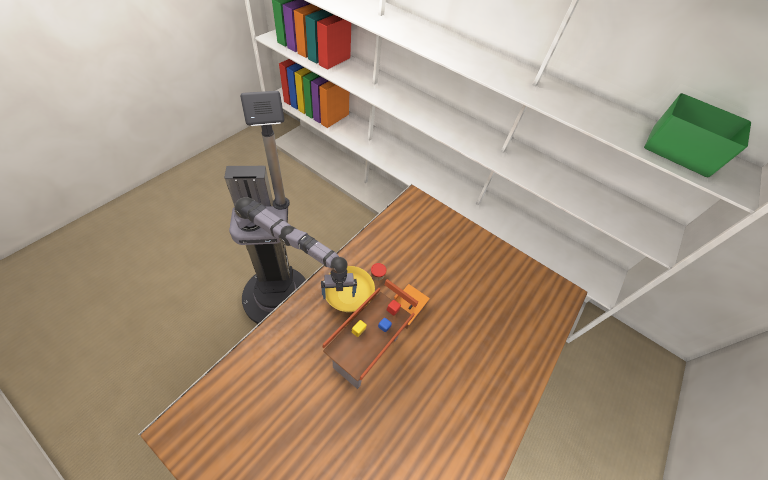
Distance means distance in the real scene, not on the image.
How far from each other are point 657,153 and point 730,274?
1.123m

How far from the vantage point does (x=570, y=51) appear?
1840 mm

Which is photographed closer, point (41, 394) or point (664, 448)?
point (41, 394)

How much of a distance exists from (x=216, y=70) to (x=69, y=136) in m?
1.225

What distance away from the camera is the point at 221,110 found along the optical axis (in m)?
3.339

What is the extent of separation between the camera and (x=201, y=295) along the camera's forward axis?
2.557 meters

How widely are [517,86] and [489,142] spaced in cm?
46.4

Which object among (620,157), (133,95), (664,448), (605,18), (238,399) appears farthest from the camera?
(133,95)

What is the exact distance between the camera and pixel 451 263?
6.604ft

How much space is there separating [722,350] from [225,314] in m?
3.454

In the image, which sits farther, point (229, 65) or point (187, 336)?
point (229, 65)

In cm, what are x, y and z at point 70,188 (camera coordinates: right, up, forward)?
(-238.0, 39.1, 265.9)

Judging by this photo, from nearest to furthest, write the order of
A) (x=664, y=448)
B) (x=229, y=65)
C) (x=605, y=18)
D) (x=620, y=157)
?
(x=605, y=18) < (x=620, y=157) < (x=664, y=448) < (x=229, y=65)

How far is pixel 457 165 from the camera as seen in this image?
2769 mm

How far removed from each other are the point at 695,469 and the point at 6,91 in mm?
4600

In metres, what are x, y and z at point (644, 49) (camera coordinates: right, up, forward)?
(1.229, 0.899, 1.653)

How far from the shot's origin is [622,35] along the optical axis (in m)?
1.671

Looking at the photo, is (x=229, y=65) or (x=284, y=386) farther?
(x=229, y=65)

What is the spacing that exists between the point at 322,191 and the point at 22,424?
2462 mm

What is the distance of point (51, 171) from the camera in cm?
249.9

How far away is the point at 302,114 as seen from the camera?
9.992 feet

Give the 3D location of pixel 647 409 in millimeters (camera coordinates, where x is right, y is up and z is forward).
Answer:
(1820, -1171, 2421)

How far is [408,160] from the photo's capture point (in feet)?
9.324
